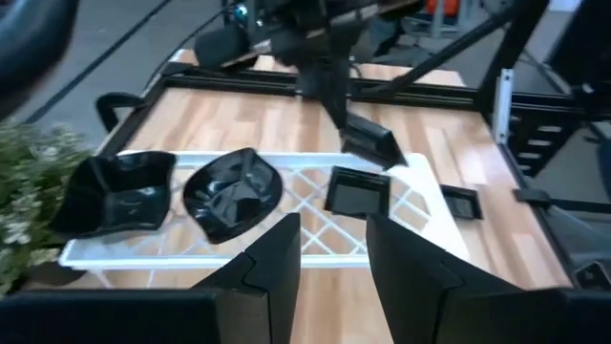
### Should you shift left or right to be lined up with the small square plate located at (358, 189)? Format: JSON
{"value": "right"}

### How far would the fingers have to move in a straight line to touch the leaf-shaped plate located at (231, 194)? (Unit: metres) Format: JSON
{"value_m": 0.190}

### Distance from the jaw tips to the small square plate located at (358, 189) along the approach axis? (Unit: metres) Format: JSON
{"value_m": 0.199}

